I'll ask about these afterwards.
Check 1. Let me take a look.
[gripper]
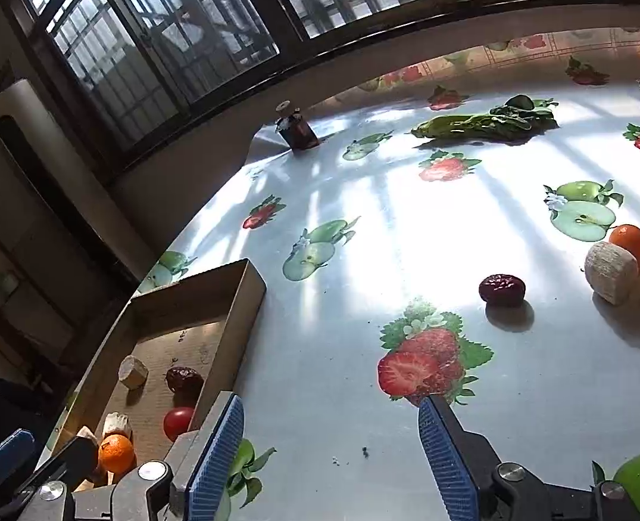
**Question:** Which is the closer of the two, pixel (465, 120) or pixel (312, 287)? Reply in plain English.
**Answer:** Pixel (312, 287), it seems.

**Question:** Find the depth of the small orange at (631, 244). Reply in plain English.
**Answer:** 17.3 cm or so.

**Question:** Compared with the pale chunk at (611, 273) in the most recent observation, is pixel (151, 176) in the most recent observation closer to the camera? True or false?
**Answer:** false

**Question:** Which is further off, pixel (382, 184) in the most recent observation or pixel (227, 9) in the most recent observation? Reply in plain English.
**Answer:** Pixel (227, 9) in the most recent observation sits farther back.

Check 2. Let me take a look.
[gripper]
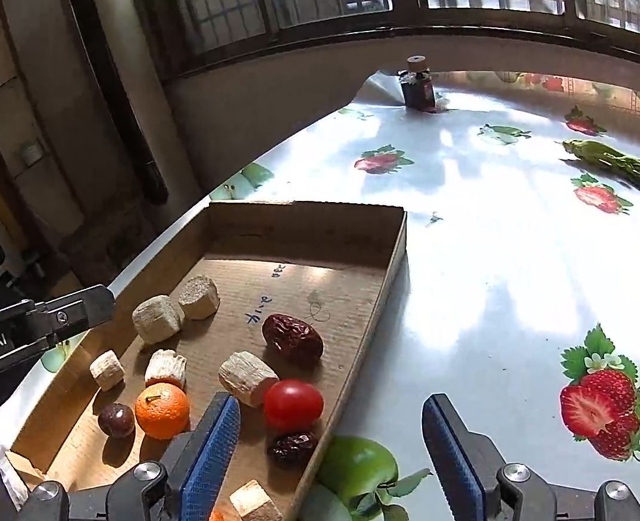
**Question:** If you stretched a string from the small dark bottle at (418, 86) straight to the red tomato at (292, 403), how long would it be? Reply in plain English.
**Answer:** Best guess: 59.2 cm.

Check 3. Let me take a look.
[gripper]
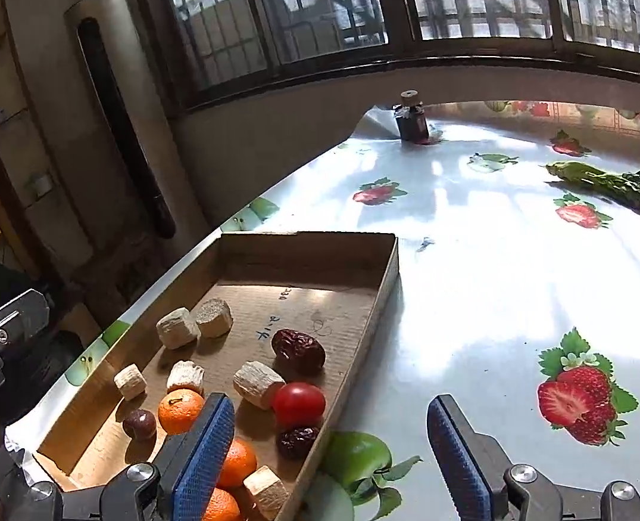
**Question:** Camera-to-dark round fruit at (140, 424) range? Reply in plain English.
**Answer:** Roughly 22.1 cm.

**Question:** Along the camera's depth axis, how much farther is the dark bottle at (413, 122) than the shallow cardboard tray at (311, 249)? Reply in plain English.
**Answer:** It's 28.8 cm farther away.

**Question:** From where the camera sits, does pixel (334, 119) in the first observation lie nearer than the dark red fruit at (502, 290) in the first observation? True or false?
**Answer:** false

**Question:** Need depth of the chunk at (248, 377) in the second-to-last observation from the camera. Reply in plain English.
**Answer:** About 19.5 cm from the camera.

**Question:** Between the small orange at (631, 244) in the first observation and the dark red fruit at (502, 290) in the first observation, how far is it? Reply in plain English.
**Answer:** 9.9 cm or so.

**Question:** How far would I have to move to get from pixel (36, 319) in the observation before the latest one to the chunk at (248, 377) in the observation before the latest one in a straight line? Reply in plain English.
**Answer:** approx 12.0 cm

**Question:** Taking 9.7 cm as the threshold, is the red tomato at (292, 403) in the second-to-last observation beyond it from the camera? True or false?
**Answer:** true

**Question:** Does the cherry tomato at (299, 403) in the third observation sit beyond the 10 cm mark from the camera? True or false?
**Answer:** true

